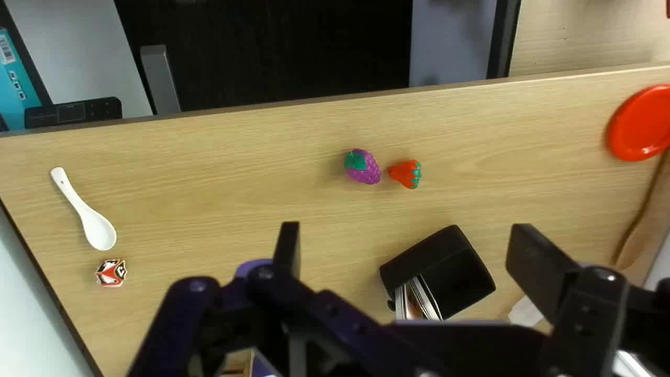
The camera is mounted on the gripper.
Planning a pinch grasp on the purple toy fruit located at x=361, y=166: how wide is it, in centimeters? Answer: 5.9 centimeters
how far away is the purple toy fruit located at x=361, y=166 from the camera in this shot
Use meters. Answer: 0.570 meters
